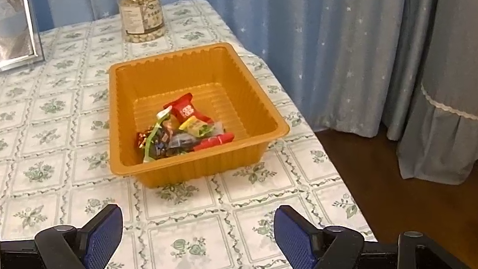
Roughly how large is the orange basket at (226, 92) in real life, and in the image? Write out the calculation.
Physical size ≈ 21.4 cm
Edge pixels: (110, 131), (268, 97)
Apparent size = √((268 − 110)² + (131 − 97)²) = 162 px
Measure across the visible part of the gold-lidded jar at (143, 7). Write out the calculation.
Physical size ≈ 9.6 cm
Edge pixels: (120, 13), (161, 4)
Apparent size = √((161 − 120)² + (13 − 4)²) = 42 px
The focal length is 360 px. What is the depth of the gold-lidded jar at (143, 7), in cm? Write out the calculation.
Distance = focal length × physical size / apparent size = 360 × 9.6 / 42 = 82.3 cm
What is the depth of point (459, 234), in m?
1.094
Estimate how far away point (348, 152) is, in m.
1.513
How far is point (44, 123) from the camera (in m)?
0.595
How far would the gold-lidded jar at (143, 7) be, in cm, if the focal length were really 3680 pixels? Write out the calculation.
Distance = focal length × physical size / apparent size = 3680 × 9.6 / 42 = 841.1 cm
